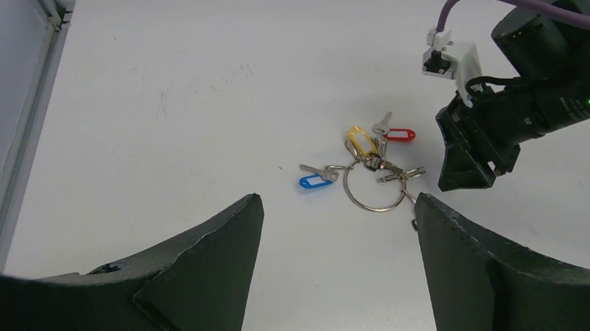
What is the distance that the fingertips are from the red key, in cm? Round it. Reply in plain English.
approx 40 centimeters
